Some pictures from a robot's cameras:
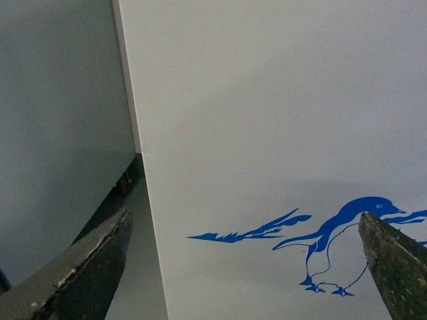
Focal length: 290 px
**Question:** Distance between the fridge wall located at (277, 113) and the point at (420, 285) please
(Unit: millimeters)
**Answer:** 146

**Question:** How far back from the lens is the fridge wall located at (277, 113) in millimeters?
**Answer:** 203

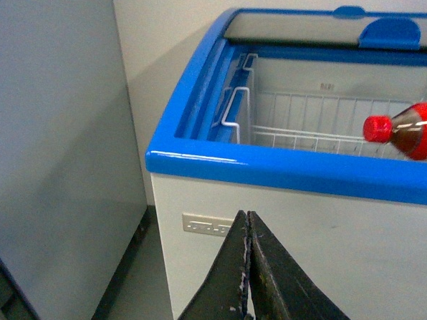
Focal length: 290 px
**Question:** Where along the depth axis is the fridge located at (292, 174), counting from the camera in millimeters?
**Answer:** 232

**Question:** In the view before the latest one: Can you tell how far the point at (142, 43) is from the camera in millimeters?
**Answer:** 192

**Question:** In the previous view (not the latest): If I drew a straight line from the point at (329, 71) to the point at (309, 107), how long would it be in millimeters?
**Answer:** 27

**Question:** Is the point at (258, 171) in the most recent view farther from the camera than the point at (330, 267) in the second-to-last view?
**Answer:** no

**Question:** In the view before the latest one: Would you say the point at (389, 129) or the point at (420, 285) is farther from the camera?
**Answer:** point at (389, 129)

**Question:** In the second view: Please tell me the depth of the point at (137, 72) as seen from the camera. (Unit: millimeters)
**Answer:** 842

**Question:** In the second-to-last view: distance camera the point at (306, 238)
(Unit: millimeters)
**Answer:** 263

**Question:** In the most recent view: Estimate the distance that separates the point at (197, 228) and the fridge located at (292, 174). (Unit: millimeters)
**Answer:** 117

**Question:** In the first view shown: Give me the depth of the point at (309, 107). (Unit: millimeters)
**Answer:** 197

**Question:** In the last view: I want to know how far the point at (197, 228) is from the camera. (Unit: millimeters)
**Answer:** 294

